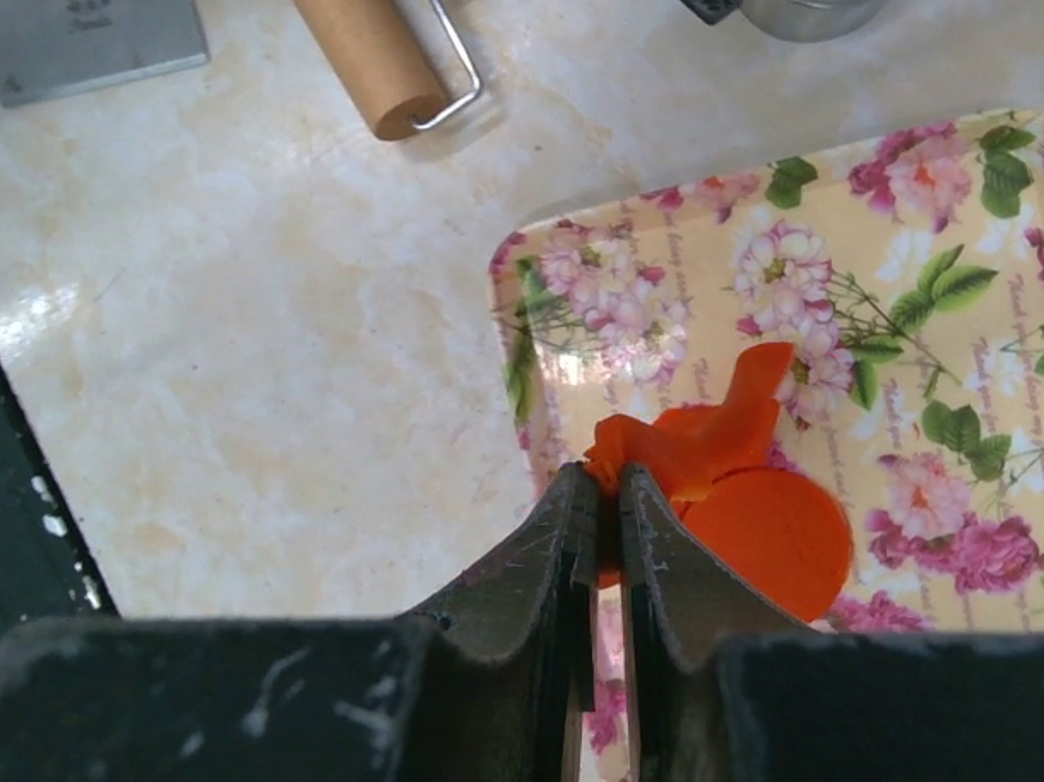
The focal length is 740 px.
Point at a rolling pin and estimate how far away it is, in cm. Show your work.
Pixel: (387, 98)
Opposite edges: (326, 58), (399, 13)
Span in the image = sqrt((399 - 326)^2 + (58 - 13)^2) = 86 px
True span ≈ 3.1 cm
Depth = focal length * true span / span in the image = 740 * 3.1 / 86 = 26.7 cm
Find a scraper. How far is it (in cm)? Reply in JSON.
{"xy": [94, 19], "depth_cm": 29.5}
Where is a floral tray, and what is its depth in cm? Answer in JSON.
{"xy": [895, 250], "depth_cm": 27.2}
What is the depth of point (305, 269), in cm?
29.4
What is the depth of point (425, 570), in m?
0.30
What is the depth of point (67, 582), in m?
0.31
